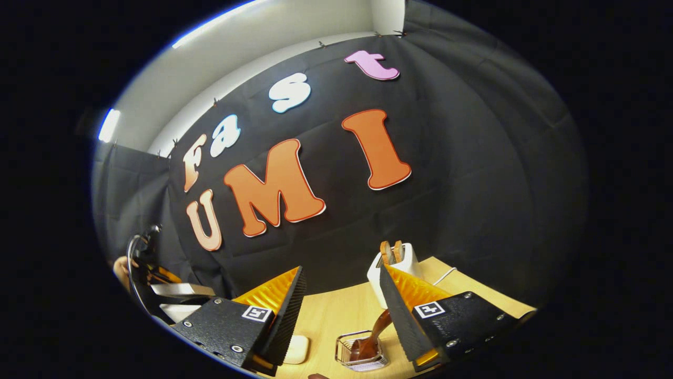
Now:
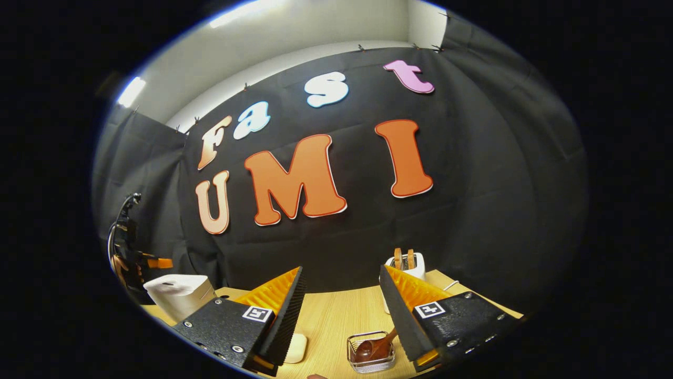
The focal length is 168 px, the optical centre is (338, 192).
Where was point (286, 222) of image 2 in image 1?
[272, 230]
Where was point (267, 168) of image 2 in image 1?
[245, 181]
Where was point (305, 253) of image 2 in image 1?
[297, 257]
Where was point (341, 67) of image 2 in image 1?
[303, 67]
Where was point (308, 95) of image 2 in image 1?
[273, 101]
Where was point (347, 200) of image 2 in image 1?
[325, 200]
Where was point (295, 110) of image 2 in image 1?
[263, 118]
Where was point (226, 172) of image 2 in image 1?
[209, 191]
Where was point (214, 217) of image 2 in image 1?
[208, 234]
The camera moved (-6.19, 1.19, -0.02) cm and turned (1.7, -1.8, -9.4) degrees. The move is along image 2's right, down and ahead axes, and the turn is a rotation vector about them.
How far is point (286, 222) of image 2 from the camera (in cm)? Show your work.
In image 1: (272, 230)
Lens distortion: too large to triangulate
Depth ≈ 60.3 cm
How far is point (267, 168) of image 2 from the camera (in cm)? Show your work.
In image 1: (245, 181)
Lens distortion: too large to triangulate
Depth ≈ 61.8 cm
